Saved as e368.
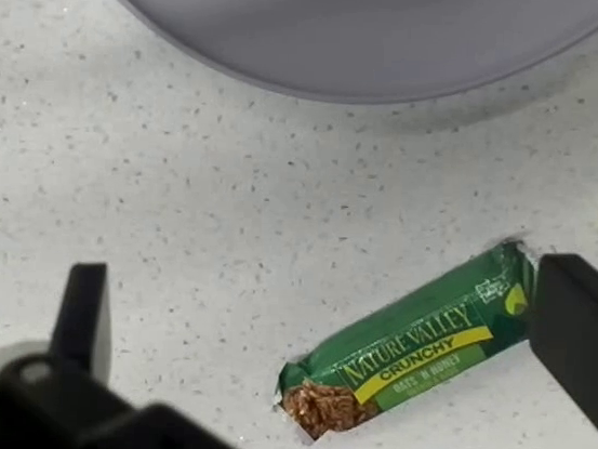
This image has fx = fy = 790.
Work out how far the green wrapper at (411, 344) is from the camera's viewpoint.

362 mm.

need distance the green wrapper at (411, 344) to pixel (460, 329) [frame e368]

22 mm.

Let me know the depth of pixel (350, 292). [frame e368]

373 mm.

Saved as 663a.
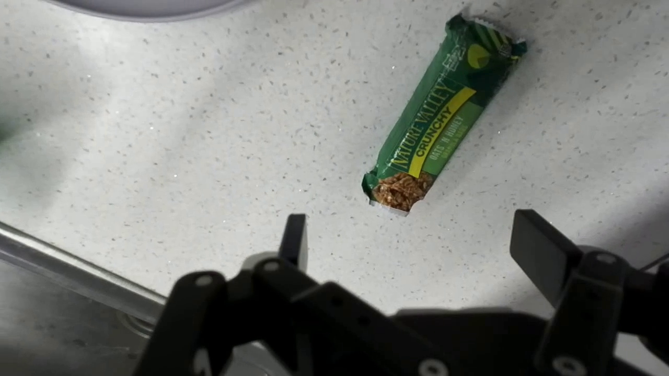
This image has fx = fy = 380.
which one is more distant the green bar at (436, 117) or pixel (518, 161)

Pixel (518, 161).

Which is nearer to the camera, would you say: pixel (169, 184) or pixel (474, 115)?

Pixel (474, 115).

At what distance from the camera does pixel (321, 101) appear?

249 mm.

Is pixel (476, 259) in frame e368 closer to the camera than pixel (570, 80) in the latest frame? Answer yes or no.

No.

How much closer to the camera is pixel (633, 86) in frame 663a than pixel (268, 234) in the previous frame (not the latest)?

107 mm.

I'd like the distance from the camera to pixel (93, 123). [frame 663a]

256 mm.

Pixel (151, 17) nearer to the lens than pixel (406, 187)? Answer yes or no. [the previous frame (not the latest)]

Yes.

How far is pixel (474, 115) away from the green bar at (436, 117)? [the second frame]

23 mm.

